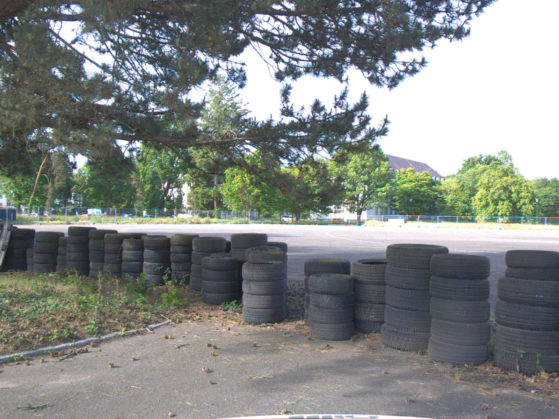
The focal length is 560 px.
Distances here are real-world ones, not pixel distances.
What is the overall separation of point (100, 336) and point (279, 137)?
15.5 ft

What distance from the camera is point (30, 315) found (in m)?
6.70

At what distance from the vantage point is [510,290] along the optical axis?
18.5 feet

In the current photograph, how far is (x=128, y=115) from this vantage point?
11.4 meters

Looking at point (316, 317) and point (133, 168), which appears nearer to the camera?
point (316, 317)

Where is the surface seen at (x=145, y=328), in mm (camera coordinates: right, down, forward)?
(-1737, 1473, 7432)

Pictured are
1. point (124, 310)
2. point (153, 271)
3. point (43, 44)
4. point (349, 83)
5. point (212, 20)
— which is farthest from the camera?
point (153, 271)

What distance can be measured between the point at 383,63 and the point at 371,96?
289cm

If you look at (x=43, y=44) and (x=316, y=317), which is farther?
(x=316, y=317)

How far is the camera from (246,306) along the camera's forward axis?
806 cm

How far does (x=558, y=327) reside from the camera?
5.39 metres

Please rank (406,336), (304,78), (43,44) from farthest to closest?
(304,78), (406,336), (43,44)

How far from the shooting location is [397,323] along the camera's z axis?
657 cm

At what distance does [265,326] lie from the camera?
7.90 meters

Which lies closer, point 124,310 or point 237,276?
point 124,310

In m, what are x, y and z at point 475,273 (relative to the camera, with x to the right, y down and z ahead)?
(2.04, 0.64, 5.80)

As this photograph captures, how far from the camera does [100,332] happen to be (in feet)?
22.9

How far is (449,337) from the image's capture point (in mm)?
5917

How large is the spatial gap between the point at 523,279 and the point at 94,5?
15.2 ft

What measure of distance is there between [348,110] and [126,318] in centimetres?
608

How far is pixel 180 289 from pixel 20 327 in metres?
4.73

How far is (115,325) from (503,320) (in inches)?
183

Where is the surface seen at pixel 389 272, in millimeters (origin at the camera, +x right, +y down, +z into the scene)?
(1323, 722, 6757)
